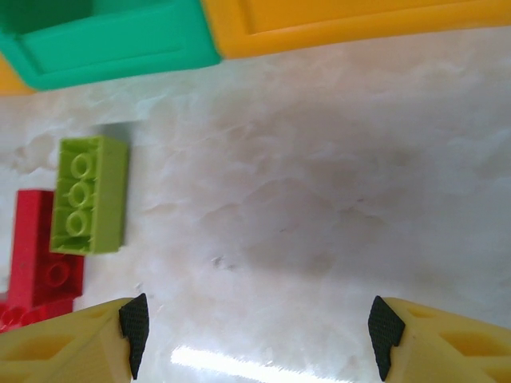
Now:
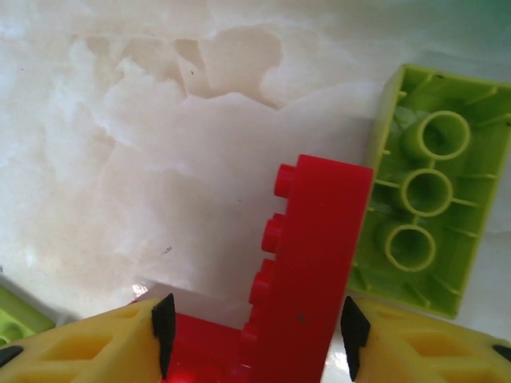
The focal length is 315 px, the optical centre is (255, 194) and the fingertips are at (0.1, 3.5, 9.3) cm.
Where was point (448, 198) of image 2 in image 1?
[87, 194]
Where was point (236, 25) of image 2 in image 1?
[37, 134]
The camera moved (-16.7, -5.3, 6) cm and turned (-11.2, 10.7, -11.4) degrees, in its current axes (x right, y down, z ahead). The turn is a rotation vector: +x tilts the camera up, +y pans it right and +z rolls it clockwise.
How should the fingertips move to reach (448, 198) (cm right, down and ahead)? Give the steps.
Same point in image 1: (87, 194)
Lens distortion: small
Without the rotation = (87, 194) rotated by (11.2, -10.7, 11.4) degrees = (6, 82)
Shift in x = 6 − 448 = -442 px
Pixels from centre = 6 − 255 = -249 px
Depth = (focal length × move right − pixels from centre × move ahead) / shift = (315 × (-16.7) − (-249) × 6) / (-442) = (-5260.5 − (-1494)) / (-442) = -3766.5 / (-442) = 8.5 cm
Right of the camera = (x − centre x) × depth / focal length = (448 − 255) × 8.5 / 315 = 5.2 cm
Down from the camera = (y − centre y) × depth / focal length = (198 − 194) × 8.5 / 315 = 0.1 cm
From the fingertips = (right, down, depth) − fingertips = (5.2, 0.1, 8.5) − (0.1, 3.5, 9.3) = (5.1, -3.4, -0.8) cm
Would closing now pinch that exact spot? no
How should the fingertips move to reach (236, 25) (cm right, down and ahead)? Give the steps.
Same point in image 1: (37, 134)
Lens distortion: small
Without the rotation = (37, 134) rotated by (11.2, -10.7, 11.4) degrees = (-60, -12)
Shift in x = -60 − 236 = -296 px
Pixels from centre = -60 − 255 = -315 px
Depth = (focal length × move right − pixels from centre × move ahead) / shift = (315 × (-16.7) − (-315) × 6) / (-296) = (-5260.5 − (-1890)) / (-296) = -3370.5 / (-296) = 11.4 cm
Right of the camera = (x − centre x) × depth / focal length = (236 − 255) × 11.4 / 315 = -0.7 cm
Down from the camera = (y − centre y) × depth / focal length = (25 − 194) × 11.4 / 315 = -6.1 cm
From the fingertips = (right, down, depth) − fingertips = (-0.7, -6.1, 11.4) − (0.1, 3.5, 9.3) = (-0.8, -9.6, 2.1) cm
Would closing now pinch that exact spot? no
